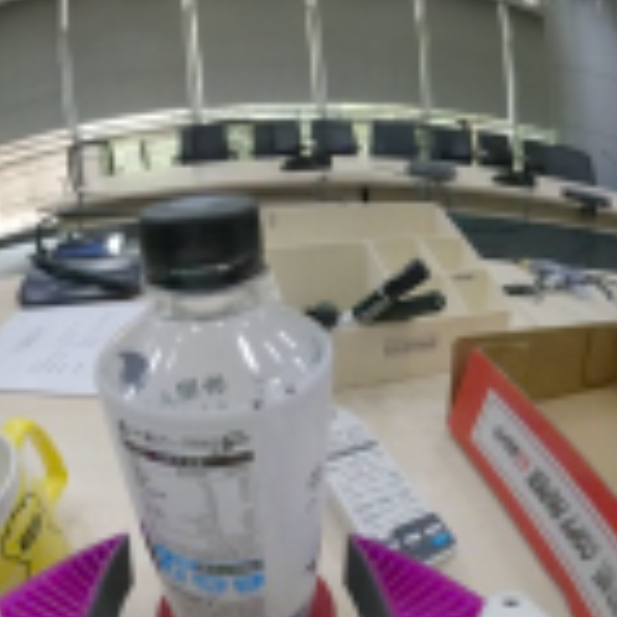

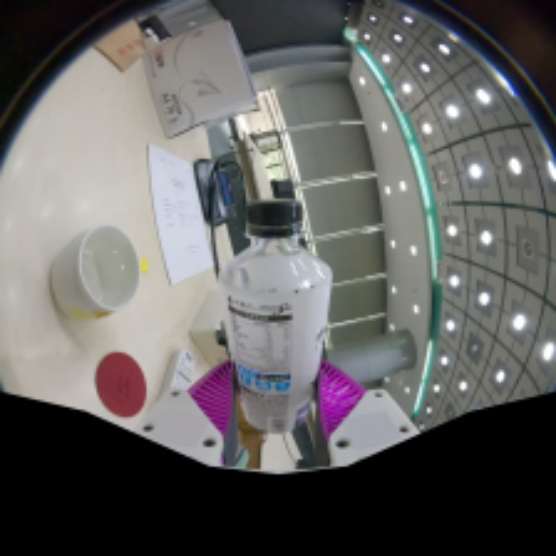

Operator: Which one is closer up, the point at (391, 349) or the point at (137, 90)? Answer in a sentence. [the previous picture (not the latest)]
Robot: The closer one is the point at (391, 349).
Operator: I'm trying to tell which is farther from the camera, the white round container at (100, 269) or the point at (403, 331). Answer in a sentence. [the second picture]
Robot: It's the point at (403, 331).
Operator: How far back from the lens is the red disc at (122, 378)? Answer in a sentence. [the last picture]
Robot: It's about 199 millimetres away.
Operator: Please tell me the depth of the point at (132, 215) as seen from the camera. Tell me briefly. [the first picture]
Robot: 1651 millimetres or so.
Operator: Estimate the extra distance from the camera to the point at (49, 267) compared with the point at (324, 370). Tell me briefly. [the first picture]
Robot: Estimated 473 millimetres.
